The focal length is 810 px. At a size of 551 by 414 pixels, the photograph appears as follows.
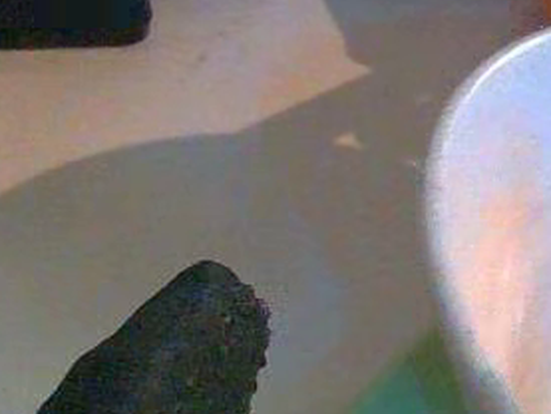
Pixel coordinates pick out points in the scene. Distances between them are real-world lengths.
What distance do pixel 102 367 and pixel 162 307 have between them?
0.014m

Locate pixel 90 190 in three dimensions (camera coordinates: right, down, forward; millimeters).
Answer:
(-50, -4, 233)

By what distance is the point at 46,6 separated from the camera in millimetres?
273

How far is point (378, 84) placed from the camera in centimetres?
27.6

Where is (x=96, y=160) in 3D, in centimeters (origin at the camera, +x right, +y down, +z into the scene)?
(-5.0, -1.3, 24.3)

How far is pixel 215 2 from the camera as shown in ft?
1.007

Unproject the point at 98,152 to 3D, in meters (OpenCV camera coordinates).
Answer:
(-0.050, -0.015, 0.245)

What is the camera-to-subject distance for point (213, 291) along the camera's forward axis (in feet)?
0.309

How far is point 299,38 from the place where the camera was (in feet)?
0.962

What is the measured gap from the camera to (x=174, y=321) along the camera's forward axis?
0.085 m

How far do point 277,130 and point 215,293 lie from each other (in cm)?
16.6

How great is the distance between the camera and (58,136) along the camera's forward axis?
0.251 metres

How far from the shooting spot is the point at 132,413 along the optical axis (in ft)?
0.230

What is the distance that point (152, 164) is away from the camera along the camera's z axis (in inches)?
9.55

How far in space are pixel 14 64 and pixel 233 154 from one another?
81 mm
